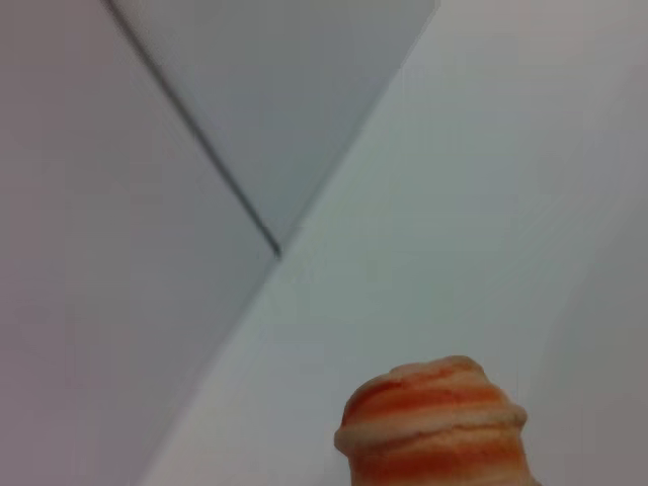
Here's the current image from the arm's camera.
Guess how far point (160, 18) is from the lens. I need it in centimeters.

28.2 cm or so.

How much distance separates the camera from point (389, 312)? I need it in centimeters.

About 35.1 cm from the camera.

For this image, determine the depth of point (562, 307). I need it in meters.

0.318 m.

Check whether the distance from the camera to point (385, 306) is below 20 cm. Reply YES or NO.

NO

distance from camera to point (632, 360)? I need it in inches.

About 11.5 in.

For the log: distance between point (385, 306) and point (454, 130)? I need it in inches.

Around 5.2 in, point to point.

